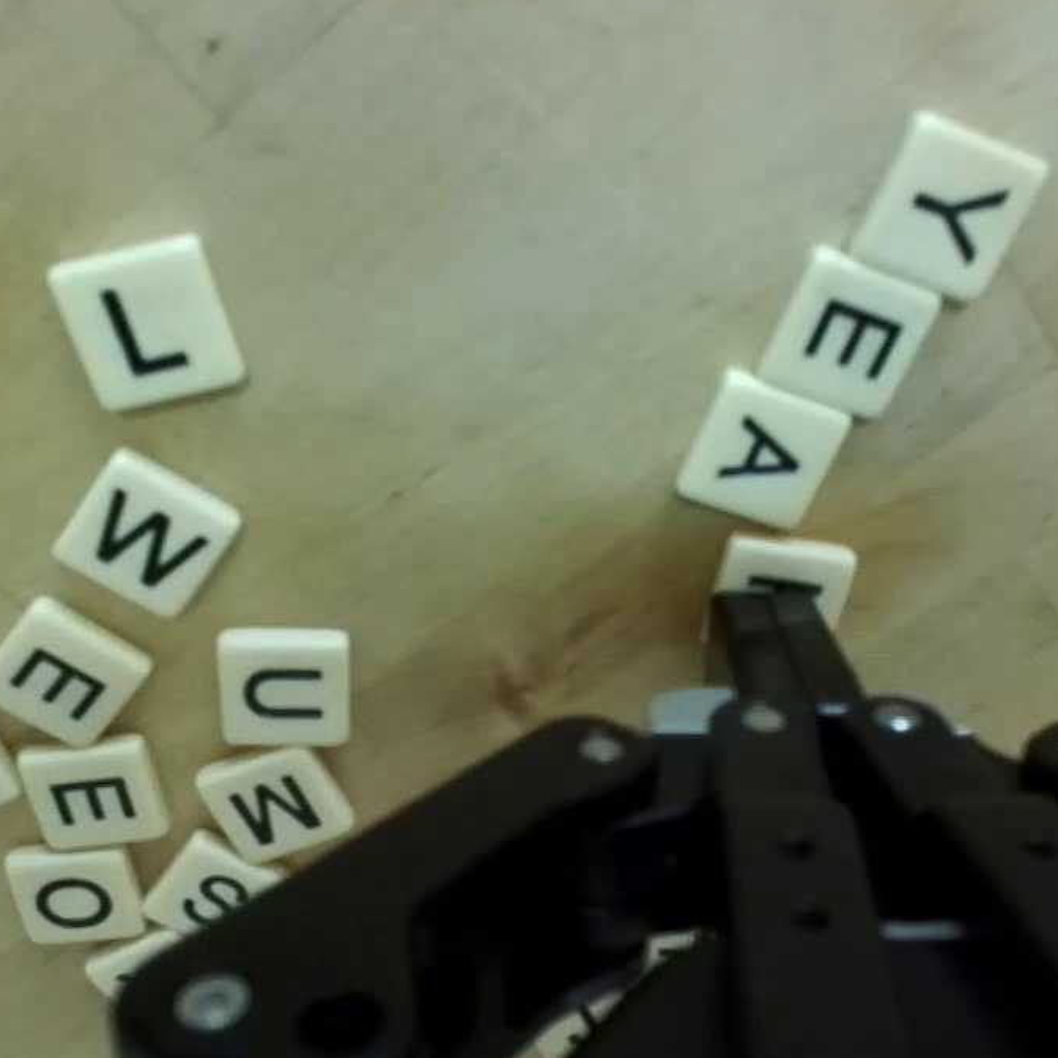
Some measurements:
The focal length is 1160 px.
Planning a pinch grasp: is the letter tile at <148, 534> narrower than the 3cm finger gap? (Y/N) Y
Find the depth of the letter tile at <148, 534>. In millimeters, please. 156mm
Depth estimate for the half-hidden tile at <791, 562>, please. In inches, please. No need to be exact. 7in
